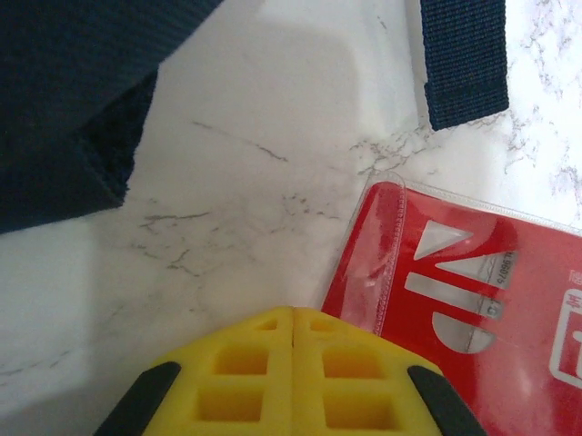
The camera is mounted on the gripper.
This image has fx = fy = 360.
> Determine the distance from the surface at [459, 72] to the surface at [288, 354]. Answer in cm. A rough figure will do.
9cm
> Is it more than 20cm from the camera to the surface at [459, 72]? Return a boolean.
false
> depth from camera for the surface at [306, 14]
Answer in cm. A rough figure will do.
8cm
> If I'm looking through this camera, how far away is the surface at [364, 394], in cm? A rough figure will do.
6cm
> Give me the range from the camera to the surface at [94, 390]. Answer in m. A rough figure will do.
0.07m
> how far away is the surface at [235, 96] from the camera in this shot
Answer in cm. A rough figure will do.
8cm
